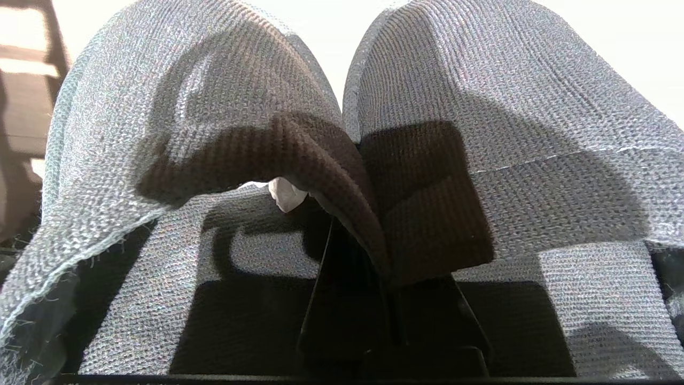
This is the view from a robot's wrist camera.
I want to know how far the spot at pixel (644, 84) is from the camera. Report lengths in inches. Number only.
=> 15.8
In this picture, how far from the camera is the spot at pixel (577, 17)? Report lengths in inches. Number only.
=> 14.8
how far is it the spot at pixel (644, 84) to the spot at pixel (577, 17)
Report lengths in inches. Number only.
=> 4.7
